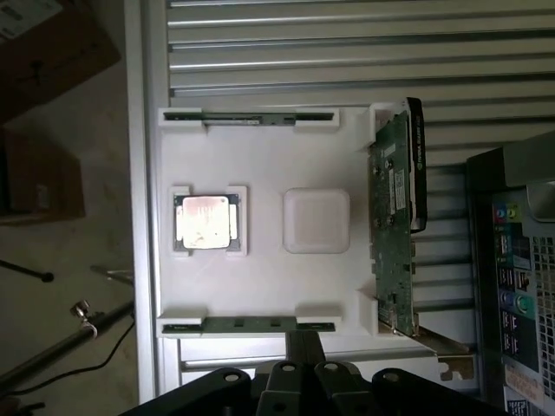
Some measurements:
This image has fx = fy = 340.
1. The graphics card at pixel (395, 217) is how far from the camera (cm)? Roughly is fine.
24 centimeters
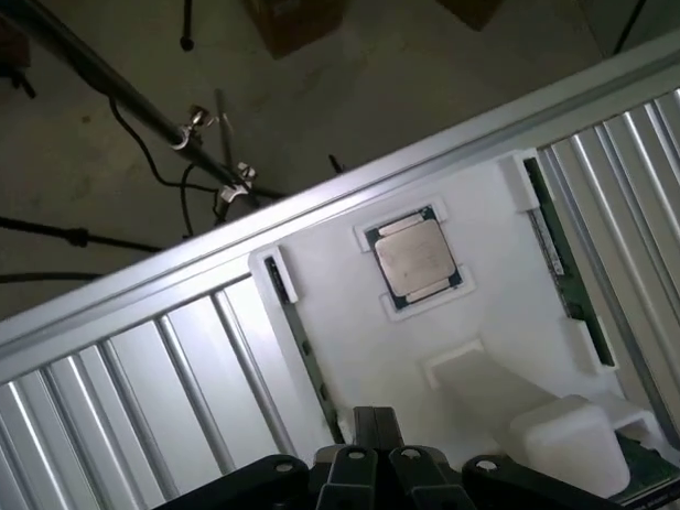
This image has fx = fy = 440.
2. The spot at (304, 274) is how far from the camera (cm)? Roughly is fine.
28 centimeters
